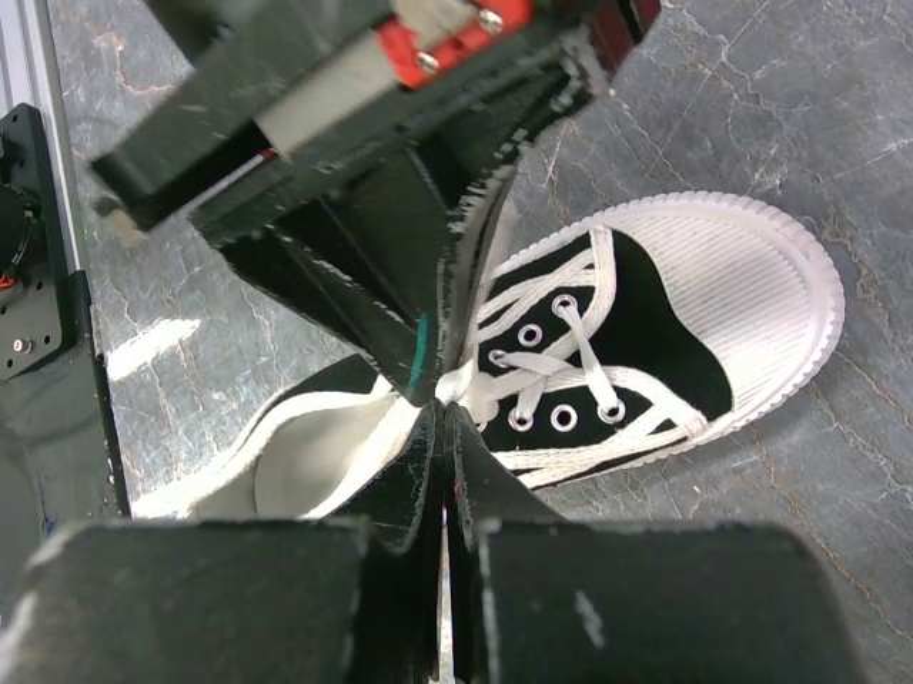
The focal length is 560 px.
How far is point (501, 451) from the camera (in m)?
0.181
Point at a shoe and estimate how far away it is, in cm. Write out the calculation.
Position in the image: (666, 319)
Edge pixels: (596, 214), (695, 446)
Apparent span = √((695 − 596)² + (446 − 214)²) = 252 px
Real span ≈ 8.7 cm
Distance from the camera = focal length × real span / apparent span = 560 × 8.7 / 252 = 19.3 cm
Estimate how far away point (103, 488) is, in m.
0.335
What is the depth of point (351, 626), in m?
0.032
